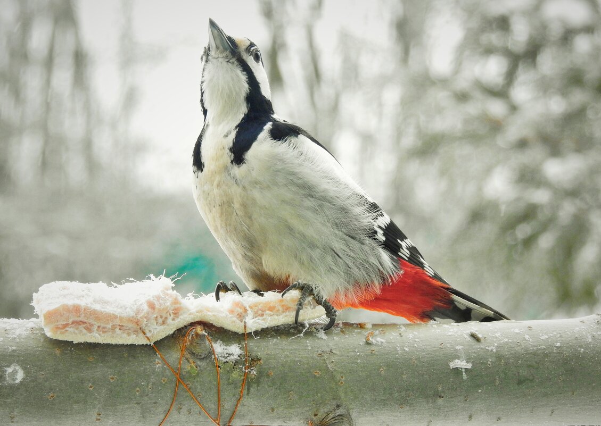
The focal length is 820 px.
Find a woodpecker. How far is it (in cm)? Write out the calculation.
Position in the image: (301, 207)
Edges: (202, 55), (411, 319)
Size in pixels = sqrt((411 - 202)^2 + (319 - 55)^2) = 337 px
Actual size ≈ 17.5 cm
Distance = focal length * actual size / size in pixels = 820 * 17.5 / 337 = 42.6 cm
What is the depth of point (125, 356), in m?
0.34
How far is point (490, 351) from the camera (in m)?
0.36
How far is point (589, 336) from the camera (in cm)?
36.7
